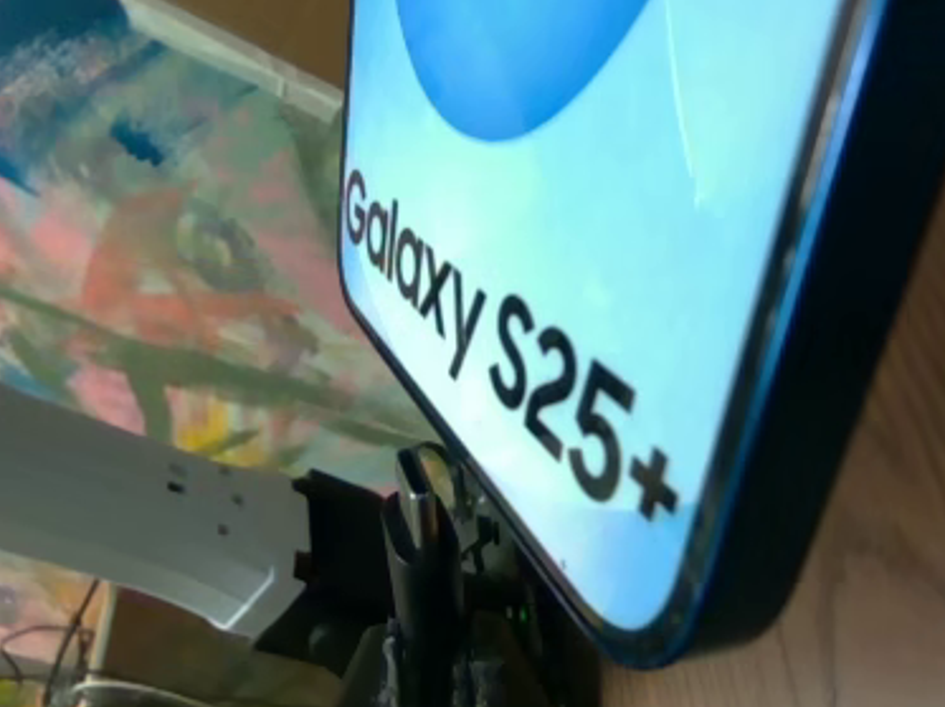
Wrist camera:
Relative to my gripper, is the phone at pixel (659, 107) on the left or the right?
Relative to my fingers, the phone at pixel (659, 107) is on my right.
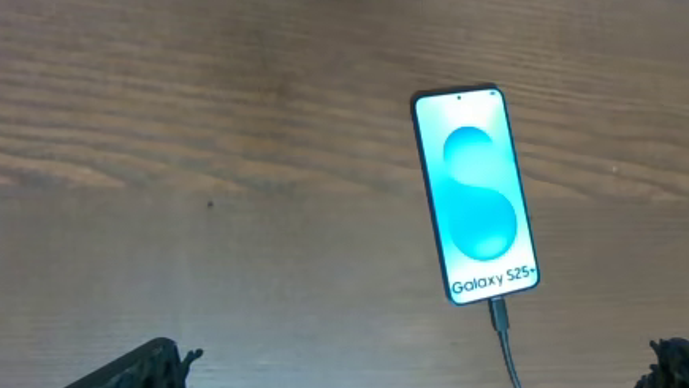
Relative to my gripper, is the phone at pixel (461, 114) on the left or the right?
Relative to my fingers, the phone at pixel (461, 114) is on my right.
